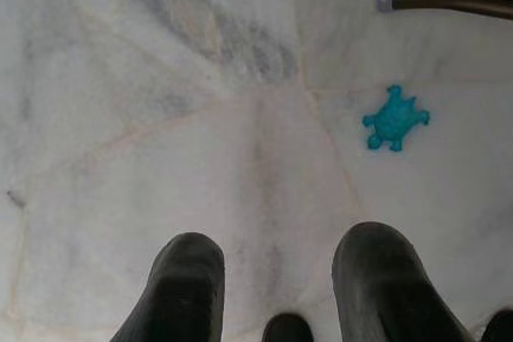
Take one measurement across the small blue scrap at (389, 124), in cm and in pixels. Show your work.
True size ≈ 8.7 cm
Edges: (369, 145), (415, 99)
Size in pixels = √((415 - 369)² + (145 - 99)²) = 65 px
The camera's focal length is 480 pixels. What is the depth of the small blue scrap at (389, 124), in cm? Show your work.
Depth = focal length × true size / size in pixels = 480 × 8.7 / 65 = 64.2 cm
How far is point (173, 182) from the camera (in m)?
0.657
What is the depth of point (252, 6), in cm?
67.4
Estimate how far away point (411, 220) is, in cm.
65.5
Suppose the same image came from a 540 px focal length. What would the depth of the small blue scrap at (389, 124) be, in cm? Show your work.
Depth = focal length × true size / size in pixels = 540 × 8.7 / 65 = 72.3 cm
